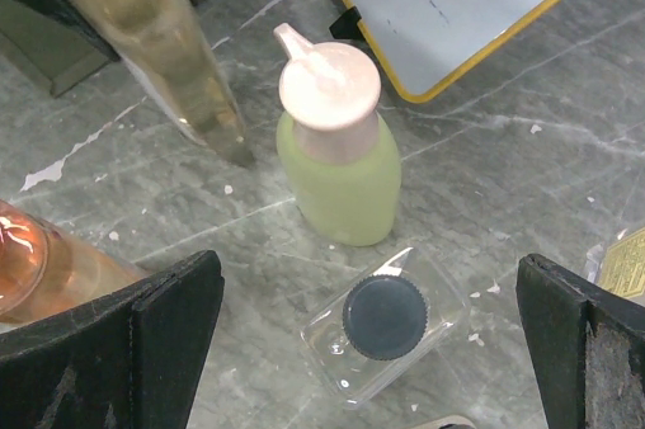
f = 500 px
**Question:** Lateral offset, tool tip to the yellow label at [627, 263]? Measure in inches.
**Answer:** Should be 6.0 in right.

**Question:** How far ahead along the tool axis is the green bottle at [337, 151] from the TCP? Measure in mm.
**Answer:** 99 mm from the fingertips.

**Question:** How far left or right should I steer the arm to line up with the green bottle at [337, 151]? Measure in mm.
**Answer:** Should be 23 mm left.

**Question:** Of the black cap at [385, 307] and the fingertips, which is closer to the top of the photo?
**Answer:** The fingertips are nearer the top of the photo than the black cap at [385, 307].

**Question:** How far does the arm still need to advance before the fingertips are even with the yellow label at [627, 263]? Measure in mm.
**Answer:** 87 mm forward.

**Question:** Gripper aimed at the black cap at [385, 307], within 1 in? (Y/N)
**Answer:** N

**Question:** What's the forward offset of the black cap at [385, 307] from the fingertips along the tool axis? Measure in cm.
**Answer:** 1.5 cm more.

